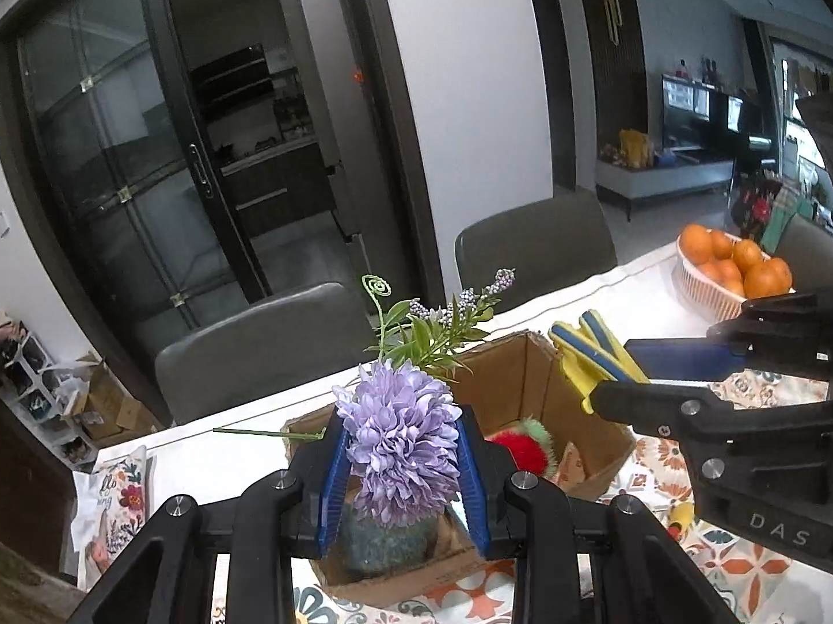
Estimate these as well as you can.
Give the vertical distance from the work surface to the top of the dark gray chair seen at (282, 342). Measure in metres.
around 0.105 metres

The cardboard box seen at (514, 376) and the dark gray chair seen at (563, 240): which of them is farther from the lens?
the dark gray chair

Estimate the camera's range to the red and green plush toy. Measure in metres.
around 0.296 metres

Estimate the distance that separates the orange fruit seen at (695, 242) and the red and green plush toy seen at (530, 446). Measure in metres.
around 0.480 metres

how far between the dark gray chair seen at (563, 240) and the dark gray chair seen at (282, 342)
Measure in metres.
around 0.531 metres

